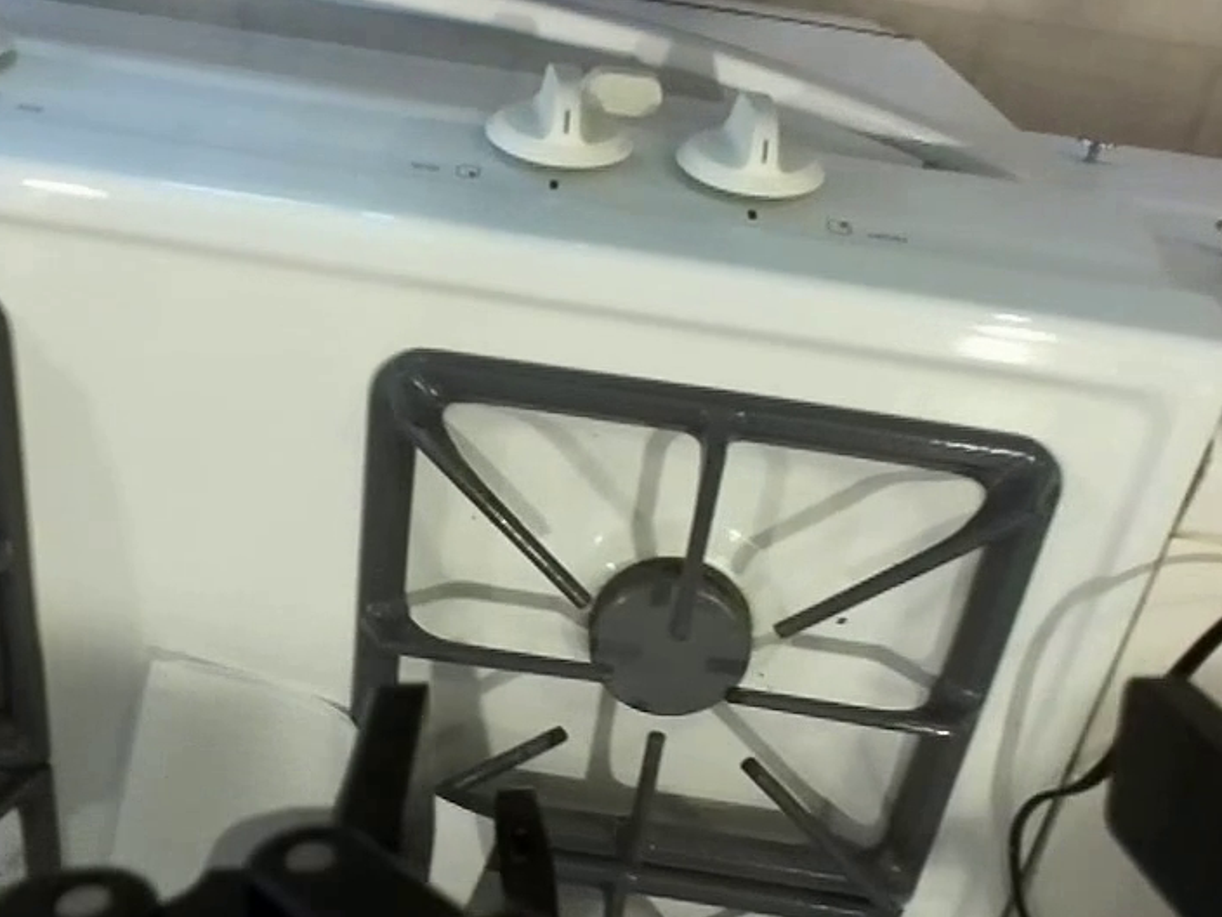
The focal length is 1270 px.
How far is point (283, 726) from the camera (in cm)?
58.1
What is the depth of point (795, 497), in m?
0.531
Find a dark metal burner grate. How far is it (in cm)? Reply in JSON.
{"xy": [752, 860], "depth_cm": 58.6}
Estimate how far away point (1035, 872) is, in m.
0.572
